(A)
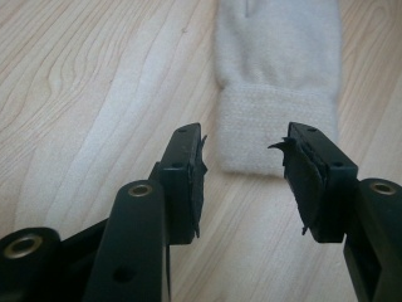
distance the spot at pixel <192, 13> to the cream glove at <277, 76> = 85 millimeters
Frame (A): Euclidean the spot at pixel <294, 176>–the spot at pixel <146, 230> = 59 millimeters
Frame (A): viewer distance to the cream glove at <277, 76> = 161 millimeters
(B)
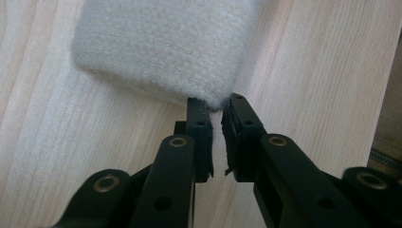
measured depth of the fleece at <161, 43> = 100 millimeters
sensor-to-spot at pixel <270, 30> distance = 131 millimeters
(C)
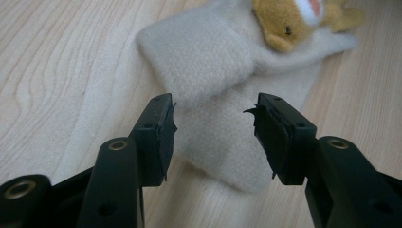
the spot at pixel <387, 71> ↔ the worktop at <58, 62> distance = 278 millimeters
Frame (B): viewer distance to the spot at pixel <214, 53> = 98 millimeters
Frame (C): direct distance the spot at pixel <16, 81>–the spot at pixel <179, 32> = 108 millimeters
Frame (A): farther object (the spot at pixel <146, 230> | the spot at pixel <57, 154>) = the spot at pixel <57, 154>
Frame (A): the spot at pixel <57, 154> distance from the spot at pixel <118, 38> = 86 millimeters
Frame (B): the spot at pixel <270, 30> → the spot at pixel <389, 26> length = 89 millimeters
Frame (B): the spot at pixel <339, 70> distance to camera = 137 millimeters
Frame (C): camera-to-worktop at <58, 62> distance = 135 millimeters
